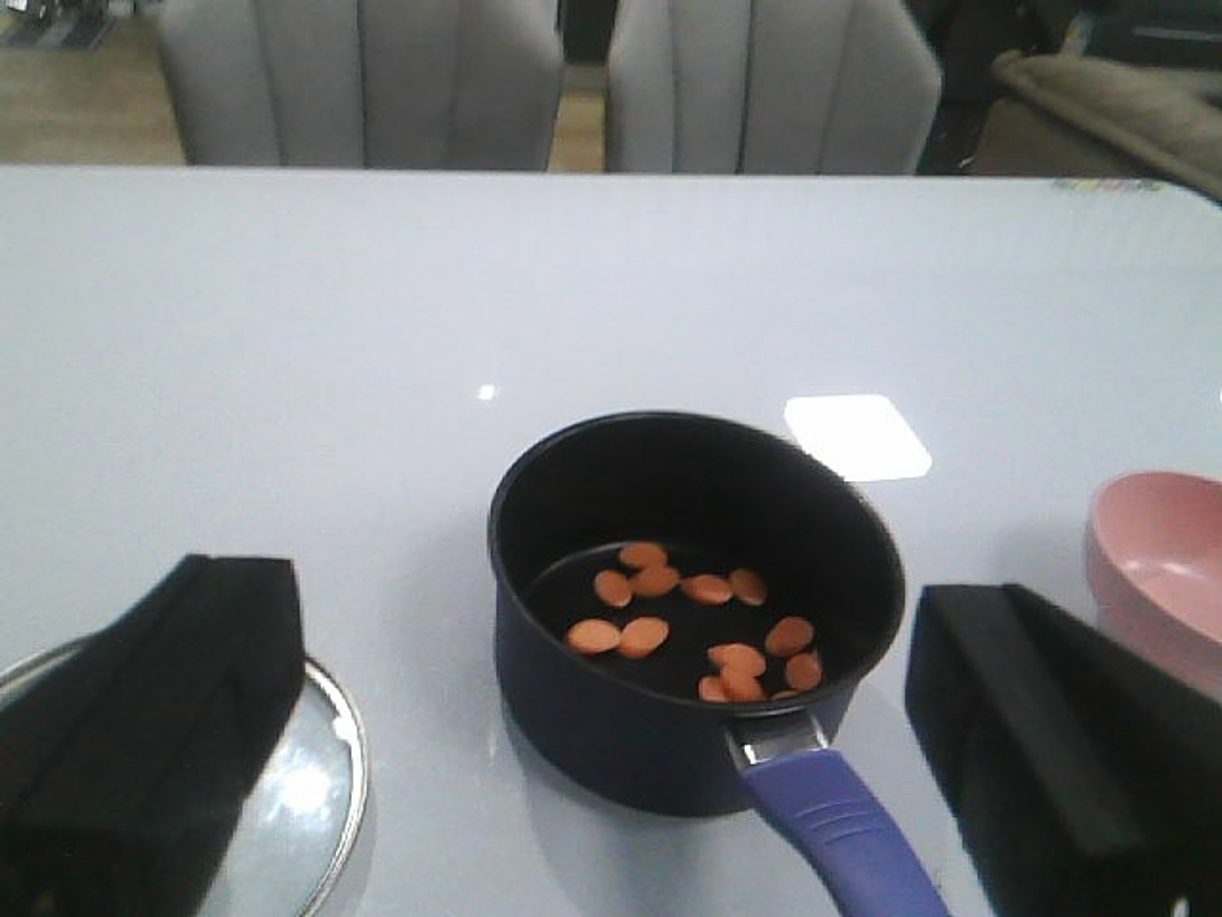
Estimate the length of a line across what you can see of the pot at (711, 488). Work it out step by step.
True size ≈ 15.5 cm
Opposite edges: (506, 700), (887, 650)
Apparent size = √((887 - 506)² + (700 - 650)²) = 384 px
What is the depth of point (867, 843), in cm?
28.2
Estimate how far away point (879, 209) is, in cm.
89.7
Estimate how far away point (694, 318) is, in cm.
69.5
